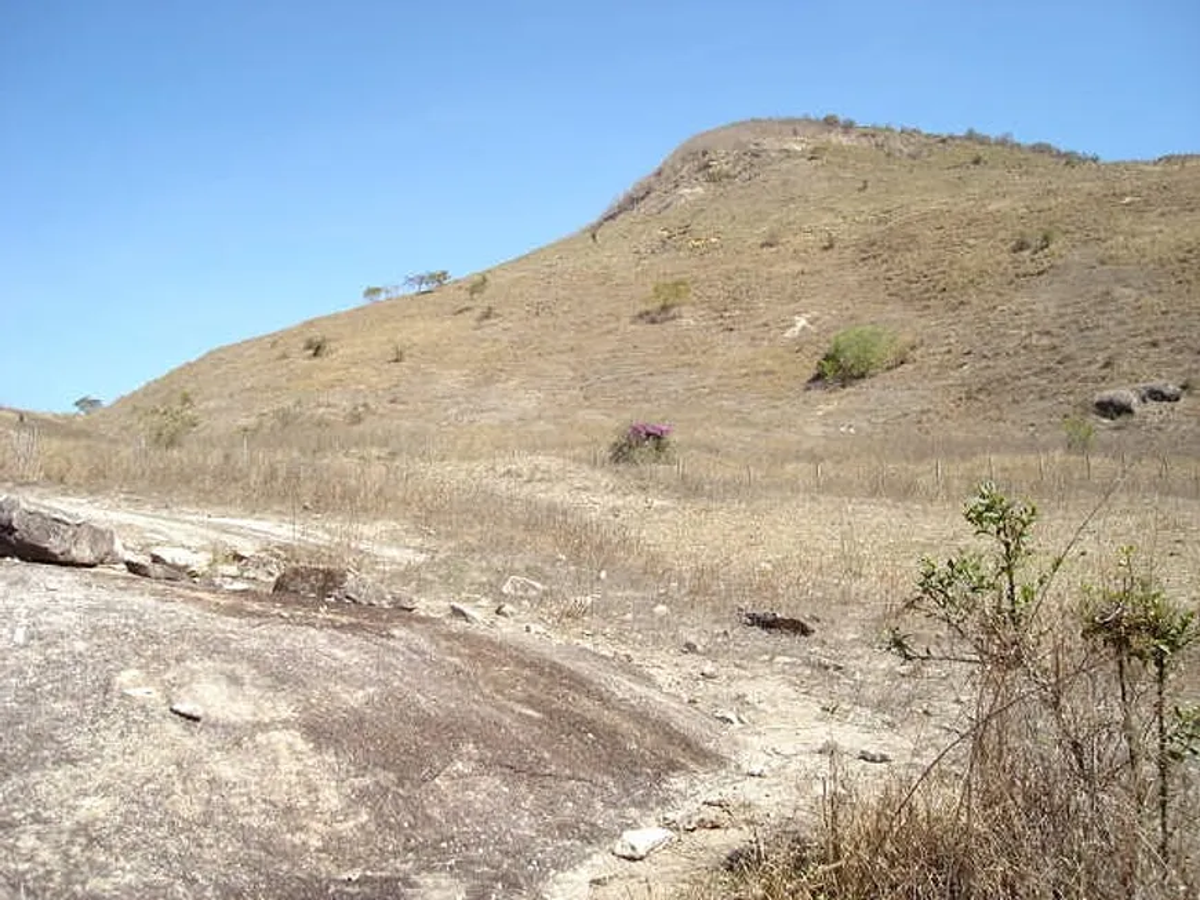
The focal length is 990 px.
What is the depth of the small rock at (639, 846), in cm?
378.3
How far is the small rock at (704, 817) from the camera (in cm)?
408.6
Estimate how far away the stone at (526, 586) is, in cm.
818.0
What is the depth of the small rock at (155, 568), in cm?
564.8
